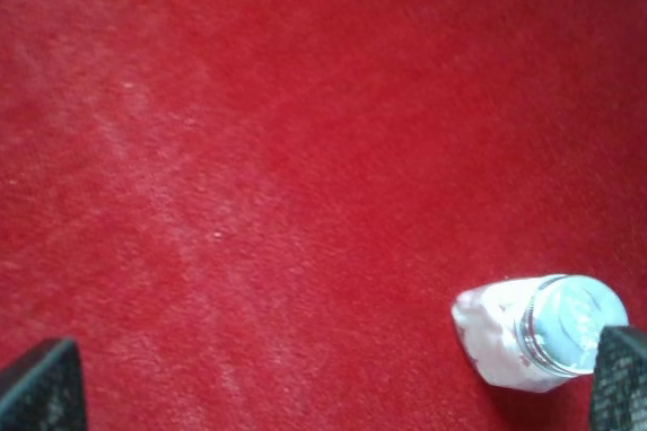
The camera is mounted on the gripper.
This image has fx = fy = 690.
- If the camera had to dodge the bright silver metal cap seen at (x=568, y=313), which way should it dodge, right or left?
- left
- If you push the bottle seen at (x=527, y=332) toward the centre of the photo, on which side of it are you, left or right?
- right
